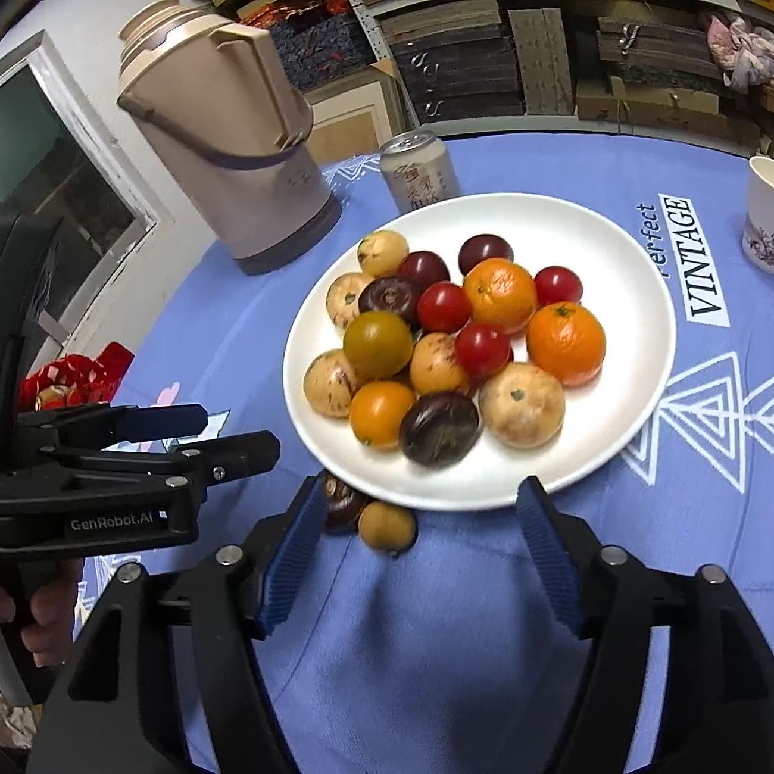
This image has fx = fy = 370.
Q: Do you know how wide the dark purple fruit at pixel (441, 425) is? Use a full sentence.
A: The span of the dark purple fruit at pixel (441, 425) from edge to edge is 41 millimeters.
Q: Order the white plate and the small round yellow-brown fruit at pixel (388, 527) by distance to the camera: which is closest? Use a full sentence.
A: Depth-wise, of the white plate and the small round yellow-brown fruit at pixel (388, 527), the nearer is the small round yellow-brown fruit.
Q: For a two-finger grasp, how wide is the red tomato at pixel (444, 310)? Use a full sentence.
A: From the image, the width of the red tomato at pixel (444, 310) is estimated at 30 millimeters.
